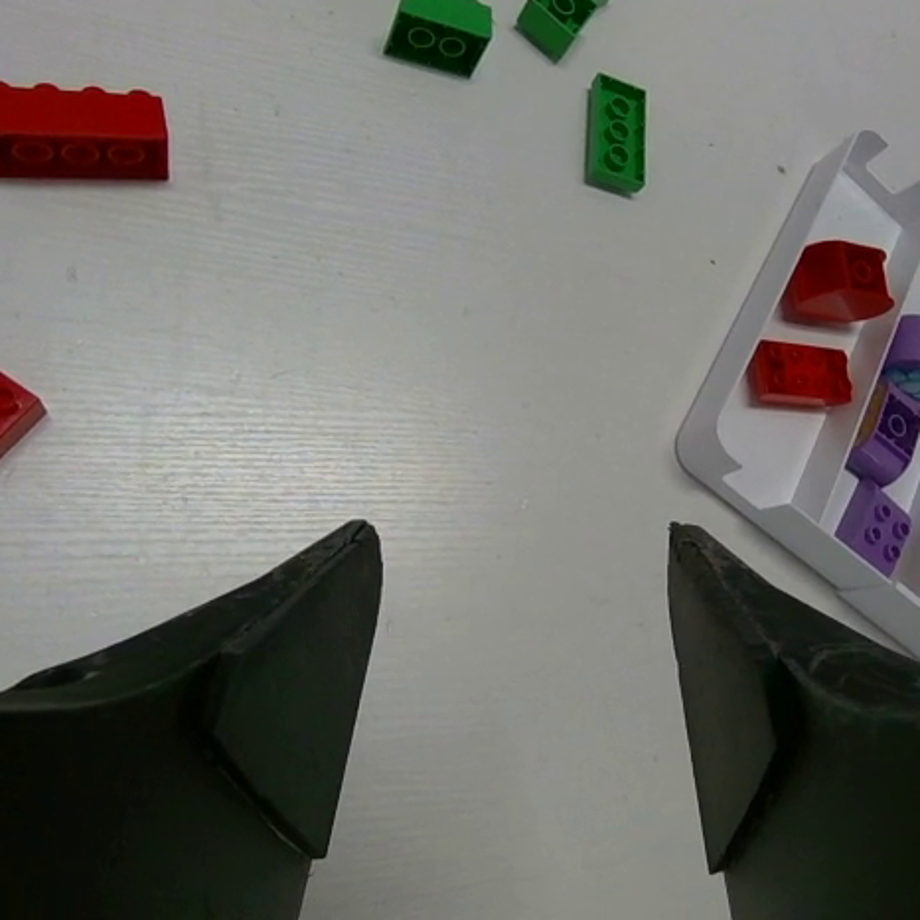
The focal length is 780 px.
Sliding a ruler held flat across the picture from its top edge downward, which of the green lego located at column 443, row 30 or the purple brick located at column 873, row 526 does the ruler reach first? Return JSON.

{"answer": "the green lego"}

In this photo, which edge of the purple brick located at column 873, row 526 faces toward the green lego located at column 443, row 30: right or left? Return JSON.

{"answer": "left"}

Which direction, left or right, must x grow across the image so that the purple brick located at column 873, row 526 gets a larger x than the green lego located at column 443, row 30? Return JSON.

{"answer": "right"}

